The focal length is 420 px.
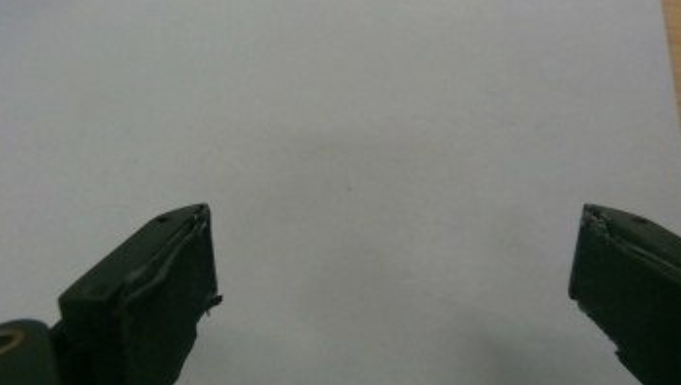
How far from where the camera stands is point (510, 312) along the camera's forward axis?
0.12 meters

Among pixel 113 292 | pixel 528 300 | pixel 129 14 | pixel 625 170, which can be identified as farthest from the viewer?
pixel 129 14

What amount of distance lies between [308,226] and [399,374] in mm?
56

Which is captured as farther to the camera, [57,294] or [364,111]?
[364,111]

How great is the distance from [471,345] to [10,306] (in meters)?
0.14

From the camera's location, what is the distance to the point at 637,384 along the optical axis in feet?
0.37

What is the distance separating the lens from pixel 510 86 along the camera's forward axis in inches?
7.09

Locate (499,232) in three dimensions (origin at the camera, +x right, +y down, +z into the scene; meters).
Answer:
(0.054, 0.014, 0.141)

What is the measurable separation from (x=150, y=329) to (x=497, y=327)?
0.10 m

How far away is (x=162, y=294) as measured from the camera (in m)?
0.07

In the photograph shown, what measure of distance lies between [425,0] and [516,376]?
0.600ft

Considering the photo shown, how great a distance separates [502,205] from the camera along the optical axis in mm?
147

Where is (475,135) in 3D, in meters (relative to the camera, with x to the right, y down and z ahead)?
(0.054, -0.023, 0.166)

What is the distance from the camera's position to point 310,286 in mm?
134

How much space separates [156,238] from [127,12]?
196 millimetres

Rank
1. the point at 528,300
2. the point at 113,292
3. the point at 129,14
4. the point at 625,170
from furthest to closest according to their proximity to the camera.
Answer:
the point at 129,14 > the point at 625,170 > the point at 528,300 > the point at 113,292

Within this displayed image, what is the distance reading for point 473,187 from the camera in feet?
0.50

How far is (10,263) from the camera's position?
144 millimetres

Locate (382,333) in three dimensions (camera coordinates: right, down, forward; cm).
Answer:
(1.2, 4.2, 12.4)

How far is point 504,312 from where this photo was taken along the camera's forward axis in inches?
4.94

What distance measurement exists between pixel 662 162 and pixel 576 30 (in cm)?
8.2

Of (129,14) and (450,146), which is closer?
(450,146)
